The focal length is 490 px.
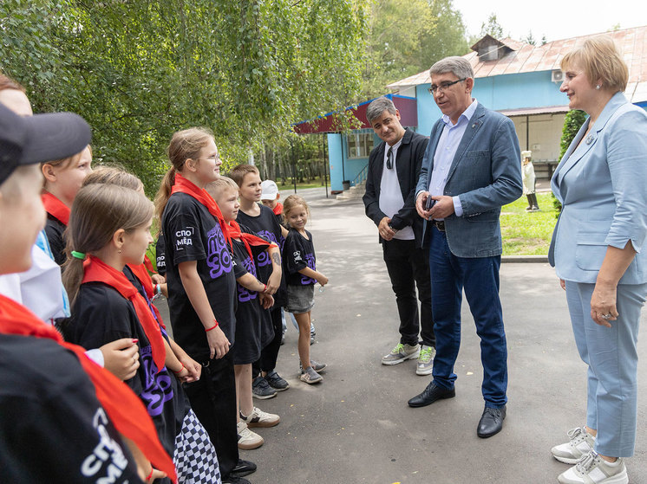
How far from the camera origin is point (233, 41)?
5820 millimetres

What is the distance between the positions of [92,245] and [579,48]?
2475mm

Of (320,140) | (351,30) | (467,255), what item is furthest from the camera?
(320,140)

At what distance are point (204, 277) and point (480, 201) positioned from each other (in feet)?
5.85

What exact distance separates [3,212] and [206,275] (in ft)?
6.30

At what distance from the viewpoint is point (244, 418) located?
11.1 feet

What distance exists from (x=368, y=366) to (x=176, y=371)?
2.59 meters

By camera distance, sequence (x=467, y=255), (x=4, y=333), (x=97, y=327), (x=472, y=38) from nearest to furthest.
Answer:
1. (x=4, y=333)
2. (x=97, y=327)
3. (x=467, y=255)
4. (x=472, y=38)

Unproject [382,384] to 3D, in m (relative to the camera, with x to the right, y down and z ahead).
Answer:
(0.48, 1.18, 4.04)

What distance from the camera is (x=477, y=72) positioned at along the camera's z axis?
26.1 metres

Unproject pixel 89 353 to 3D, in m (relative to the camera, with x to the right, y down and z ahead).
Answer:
(-0.72, 0.35, 1.51)

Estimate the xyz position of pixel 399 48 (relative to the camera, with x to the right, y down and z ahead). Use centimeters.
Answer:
(635, -1626, 4084)

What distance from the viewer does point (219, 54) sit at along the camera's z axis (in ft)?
20.5

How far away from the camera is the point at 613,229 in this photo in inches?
91.9

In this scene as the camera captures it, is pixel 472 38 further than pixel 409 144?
Yes

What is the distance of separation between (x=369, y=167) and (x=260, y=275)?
60.5 inches

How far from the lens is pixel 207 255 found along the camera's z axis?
2.63 meters

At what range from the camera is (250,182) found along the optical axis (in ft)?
12.2

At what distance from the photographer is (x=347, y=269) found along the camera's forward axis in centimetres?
867

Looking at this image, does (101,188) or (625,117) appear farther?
(625,117)

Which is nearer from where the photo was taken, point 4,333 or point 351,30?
point 4,333

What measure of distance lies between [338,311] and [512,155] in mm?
3557

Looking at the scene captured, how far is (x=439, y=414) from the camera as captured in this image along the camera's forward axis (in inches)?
138
